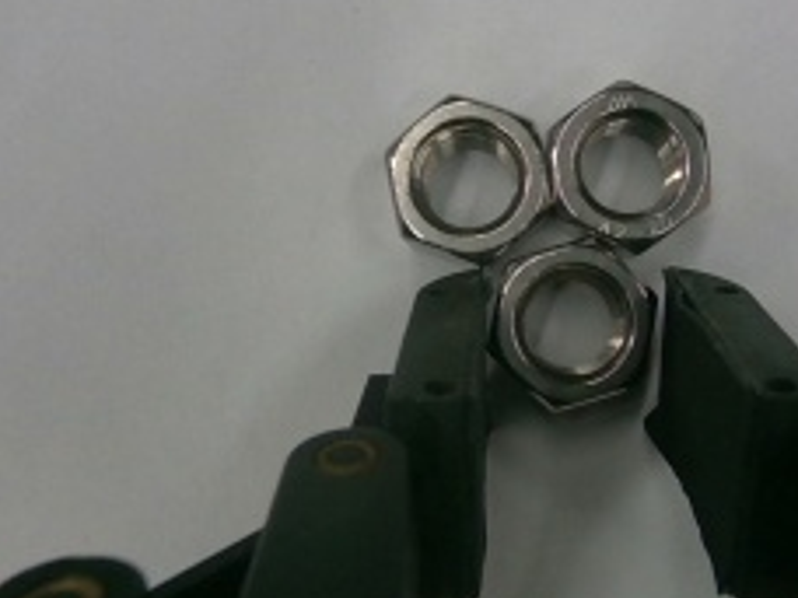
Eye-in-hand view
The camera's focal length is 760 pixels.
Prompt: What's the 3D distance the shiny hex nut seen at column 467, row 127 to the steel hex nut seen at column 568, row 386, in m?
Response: approximately 0.039 m

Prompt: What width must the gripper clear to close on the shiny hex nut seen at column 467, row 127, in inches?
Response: approximately 0.8 in

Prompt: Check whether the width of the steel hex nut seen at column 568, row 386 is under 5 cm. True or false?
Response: true

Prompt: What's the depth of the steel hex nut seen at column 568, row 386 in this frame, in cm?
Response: approximately 9.1 cm

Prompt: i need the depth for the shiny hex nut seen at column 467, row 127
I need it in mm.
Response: approximately 106 mm

